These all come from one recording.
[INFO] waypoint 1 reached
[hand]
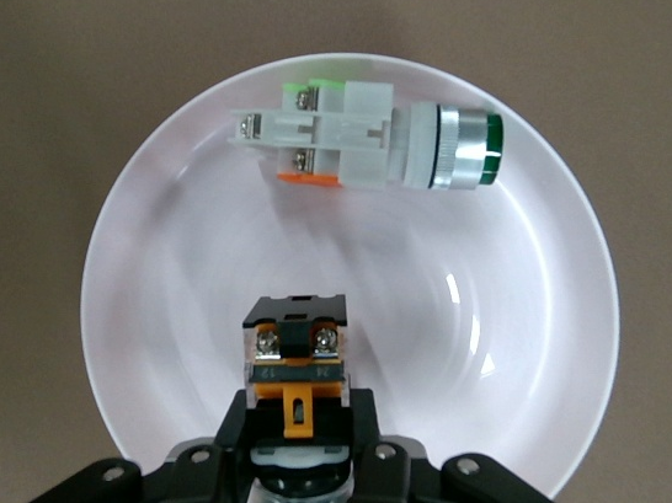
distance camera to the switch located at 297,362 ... 13.3 cm
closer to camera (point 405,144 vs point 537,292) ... Point 405,144
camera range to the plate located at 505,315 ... 17.1 cm
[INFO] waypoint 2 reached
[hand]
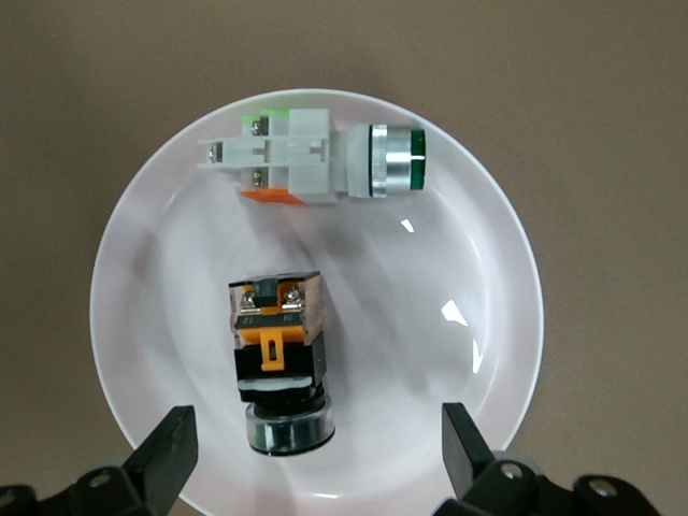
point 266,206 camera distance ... 18.2 cm
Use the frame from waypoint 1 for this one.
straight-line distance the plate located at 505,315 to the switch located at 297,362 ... 8.1 cm
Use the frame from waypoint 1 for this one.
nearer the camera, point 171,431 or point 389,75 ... Point 389,75
